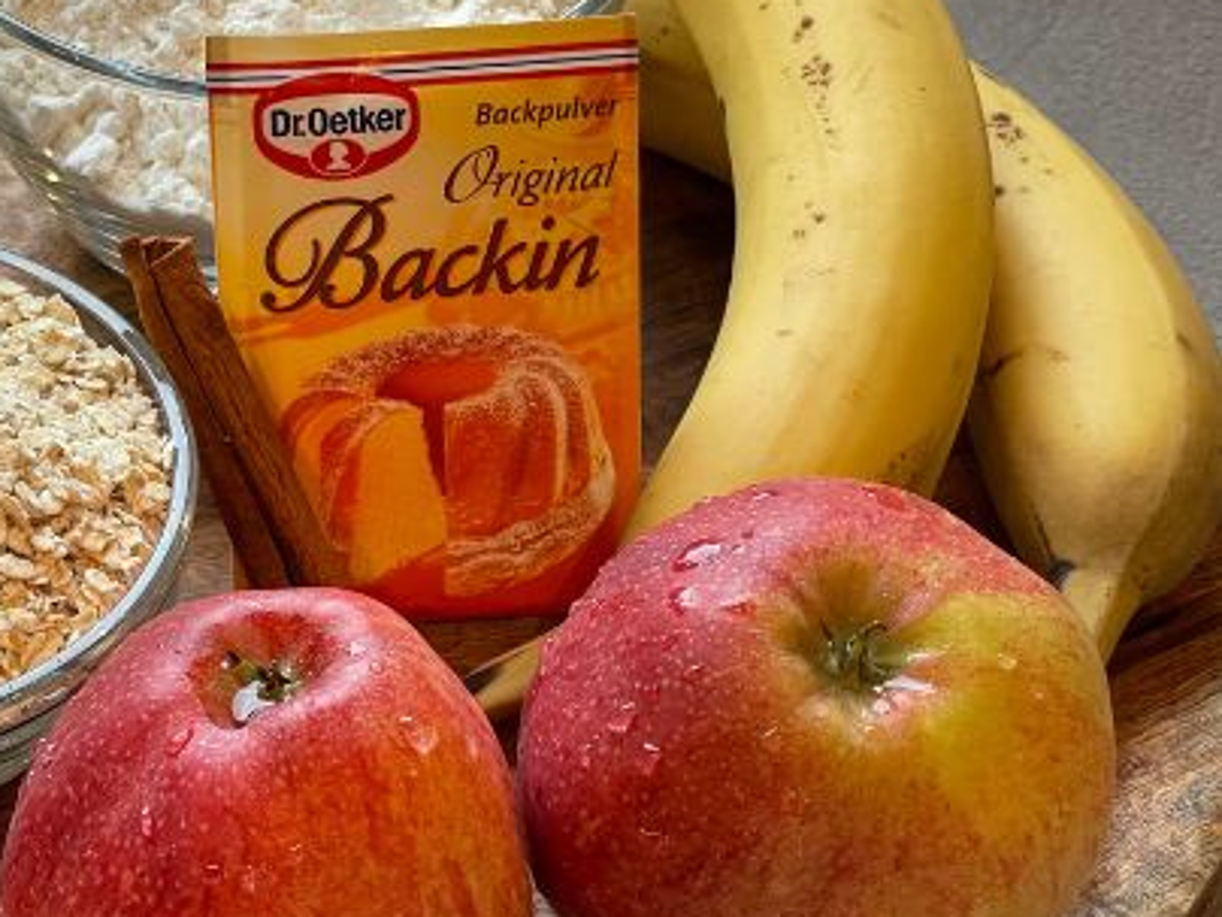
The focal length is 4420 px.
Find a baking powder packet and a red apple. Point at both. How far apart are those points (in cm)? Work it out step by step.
Baking powder packet: at (443, 292), depth ≈ 70.6 cm
Red apple: at (815, 764), depth ≈ 61.4 cm
Difference in the image plane ≈ 8.4 cm
Depth difference = 70.6 − 61.4 = 9.2 cm
Straight-line distance = √(difference in the image plane² + depth difference²) = √(8.4² + 9.2²) = 12.5 cm
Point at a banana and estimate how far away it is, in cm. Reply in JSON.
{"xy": [803, 140], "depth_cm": 75.4}
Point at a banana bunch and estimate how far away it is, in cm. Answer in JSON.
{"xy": [1045, 337], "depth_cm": 74.9}
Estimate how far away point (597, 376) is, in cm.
71.6
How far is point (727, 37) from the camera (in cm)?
78.1
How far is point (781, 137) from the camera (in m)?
0.76
